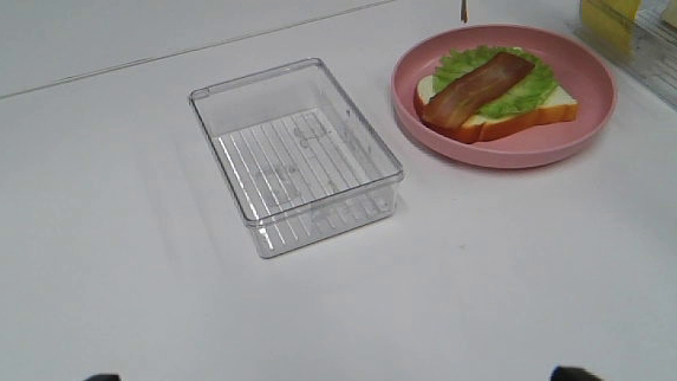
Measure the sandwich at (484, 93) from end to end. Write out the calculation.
Real span: about 13.6 cm
Edges: (414, 103), (558, 83)
Span in pixels = sqrt((558 - 414)^2 + (103 - 83)^2) = 145 px
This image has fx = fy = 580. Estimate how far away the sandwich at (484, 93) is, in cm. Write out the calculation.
Depth = focal length * real span / span in pixels = 580 * 13.6 / 145 = 54.4 cm
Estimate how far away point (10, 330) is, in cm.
43.8
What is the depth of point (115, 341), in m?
0.43
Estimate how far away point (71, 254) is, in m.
0.48
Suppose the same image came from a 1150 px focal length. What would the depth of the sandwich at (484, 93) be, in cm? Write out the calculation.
Depth = focal length * real span / span in pixels = 1150 * 13.6 / 145 = 107.9 cm
